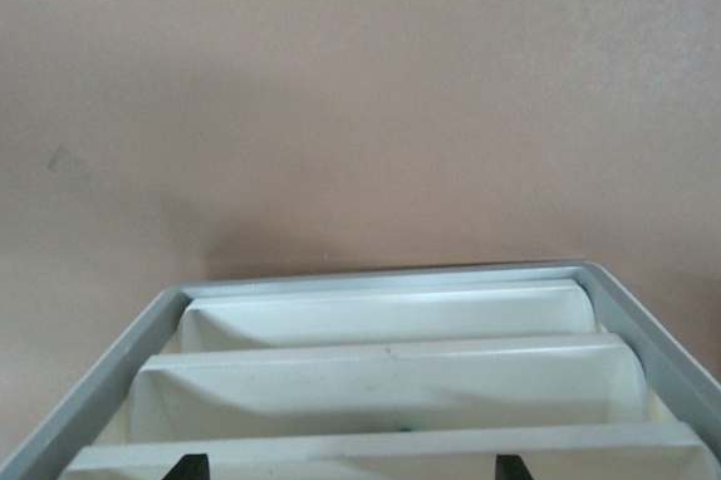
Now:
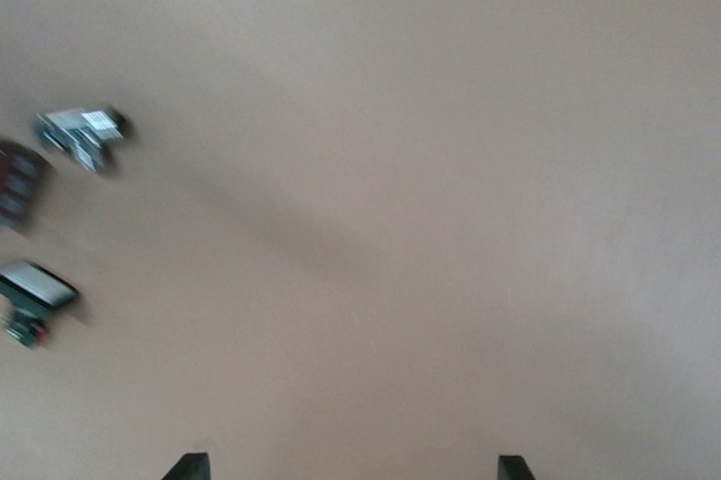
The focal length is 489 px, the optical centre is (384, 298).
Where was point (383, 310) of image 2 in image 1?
out of view
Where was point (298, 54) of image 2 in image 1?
out of view
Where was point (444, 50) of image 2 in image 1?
out of view
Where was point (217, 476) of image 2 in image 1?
[95, 200]
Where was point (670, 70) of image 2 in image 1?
out of view
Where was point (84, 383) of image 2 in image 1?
out of view
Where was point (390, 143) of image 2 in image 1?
out of view
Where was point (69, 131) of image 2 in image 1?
out of view
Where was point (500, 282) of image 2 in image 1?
out of view
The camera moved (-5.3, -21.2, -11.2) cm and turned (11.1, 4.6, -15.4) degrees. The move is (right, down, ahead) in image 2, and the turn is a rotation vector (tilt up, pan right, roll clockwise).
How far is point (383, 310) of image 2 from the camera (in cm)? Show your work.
Same point in image 1: out of view, so can't triangulate
Estimated depth ≈ 37.3 cm
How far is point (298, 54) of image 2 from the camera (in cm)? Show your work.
Same point in image 1: out of view, so can't triangulate
Estimated depth ≈ 33.2 cm
